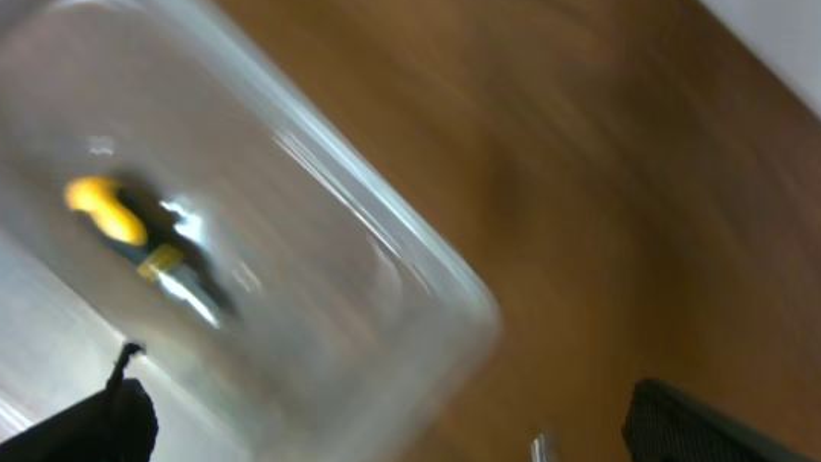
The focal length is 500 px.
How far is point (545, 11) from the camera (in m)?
0.34
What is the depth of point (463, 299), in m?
0.34
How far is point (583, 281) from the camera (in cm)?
34.6
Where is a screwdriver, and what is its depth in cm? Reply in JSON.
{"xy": [141, 240], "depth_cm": 30.2}
